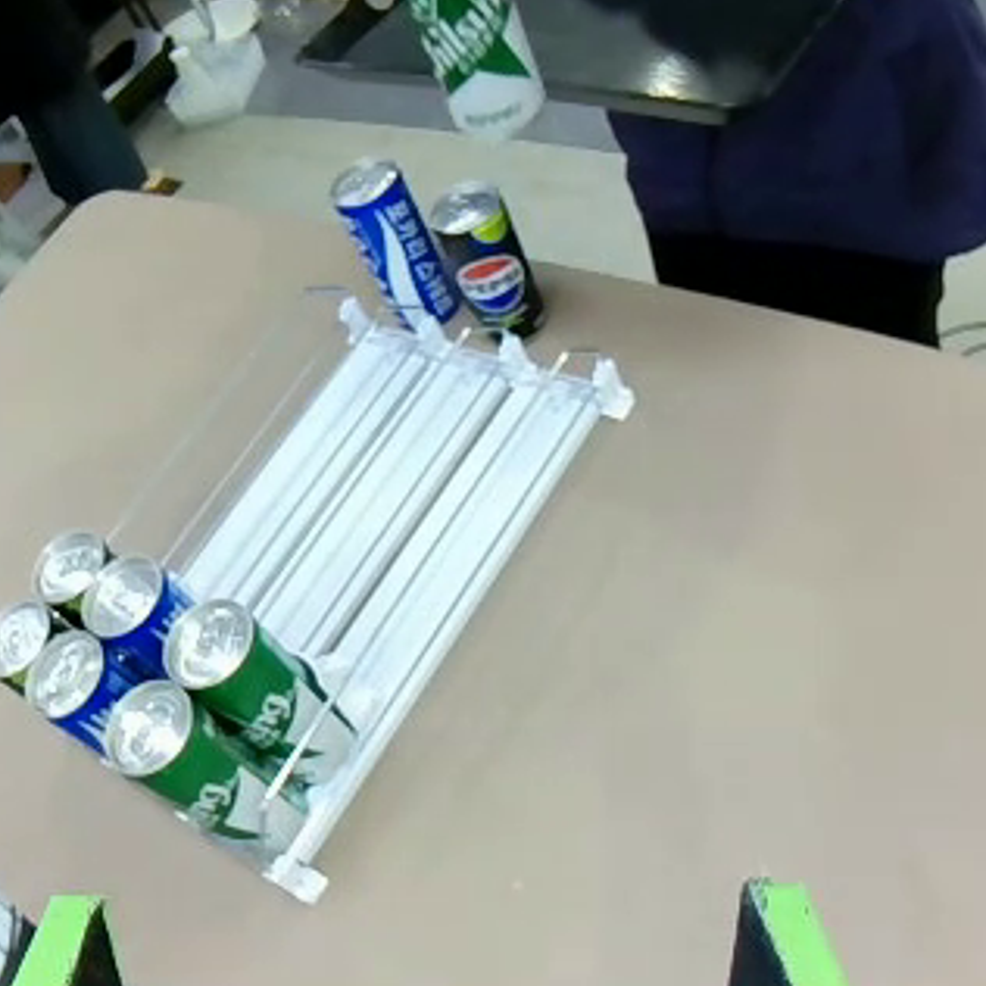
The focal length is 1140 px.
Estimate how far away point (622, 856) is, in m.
0.578
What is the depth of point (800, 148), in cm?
76.5
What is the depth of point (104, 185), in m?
2.569
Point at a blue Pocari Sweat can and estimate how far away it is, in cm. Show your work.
Location: (132, 603)
Edges: (113, 648), (171, 578)
Size in pixels = √((171 - 113)² + (648 - 578)²) = 91 px
Real size ≈ 4.9 cm
Distance = focal length · real size / size in pixels = 1140 · 4.9 / 91 = 61.4 cm
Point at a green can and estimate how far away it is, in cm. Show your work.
Location: (257, 684)
Edges: (229, 726), (292, 657)
Size in pixels = √((292 - 229)² + (726 - 657)²) = 93 px
Real size ≈ 4.9 cm
Distance = focal length · real size / size in pixels = 1140 · 4.9 / 93 = 60.1 cm
